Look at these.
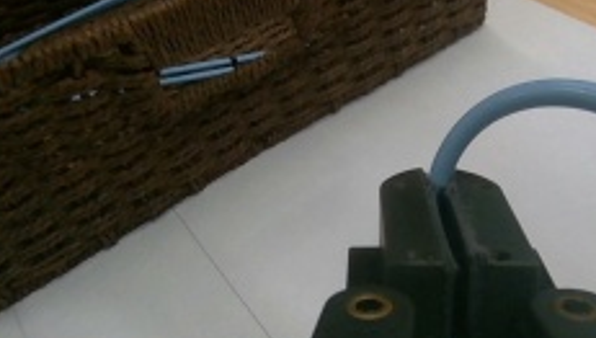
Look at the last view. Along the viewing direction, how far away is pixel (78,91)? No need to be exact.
10 in.
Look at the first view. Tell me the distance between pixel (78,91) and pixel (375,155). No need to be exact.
6 in.
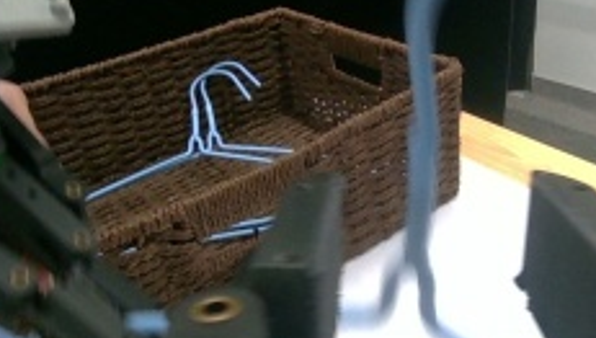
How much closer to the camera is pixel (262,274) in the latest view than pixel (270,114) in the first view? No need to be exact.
10 in.
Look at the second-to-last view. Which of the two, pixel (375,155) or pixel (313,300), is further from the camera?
Pixel (375,155).
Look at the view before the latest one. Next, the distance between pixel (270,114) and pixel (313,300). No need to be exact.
5 in.
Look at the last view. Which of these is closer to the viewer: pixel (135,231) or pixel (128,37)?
Pixel (135,231).
